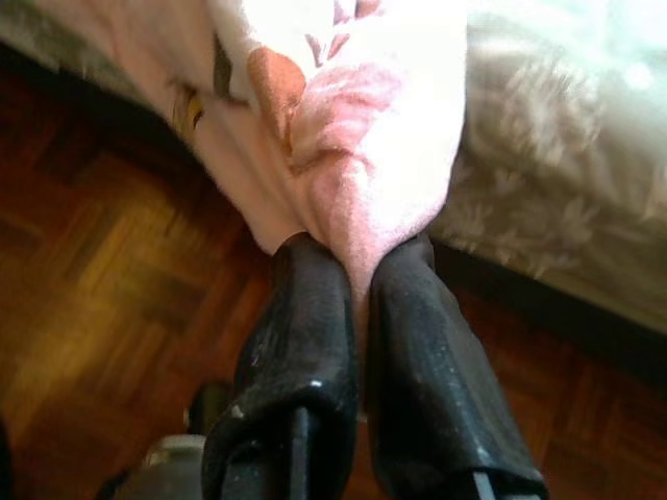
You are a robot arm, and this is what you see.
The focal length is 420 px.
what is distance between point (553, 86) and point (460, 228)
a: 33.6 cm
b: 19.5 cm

b

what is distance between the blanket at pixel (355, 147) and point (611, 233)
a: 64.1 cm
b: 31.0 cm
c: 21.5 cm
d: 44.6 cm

d

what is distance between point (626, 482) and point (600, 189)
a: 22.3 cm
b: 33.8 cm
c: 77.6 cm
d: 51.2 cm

c

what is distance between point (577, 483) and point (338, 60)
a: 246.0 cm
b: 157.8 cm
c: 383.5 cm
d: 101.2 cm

d

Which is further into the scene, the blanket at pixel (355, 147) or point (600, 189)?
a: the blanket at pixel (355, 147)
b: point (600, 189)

b

